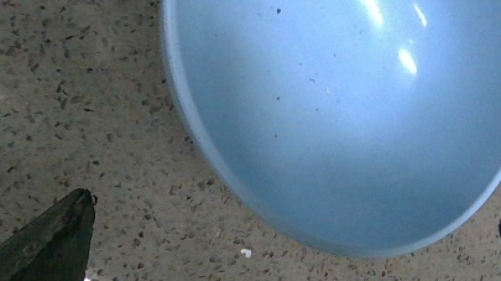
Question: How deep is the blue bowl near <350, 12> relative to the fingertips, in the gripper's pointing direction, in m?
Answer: 0.113 m from the fingertips.

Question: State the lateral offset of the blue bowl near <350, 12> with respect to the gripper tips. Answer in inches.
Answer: Looks like 1.2 in to the right.

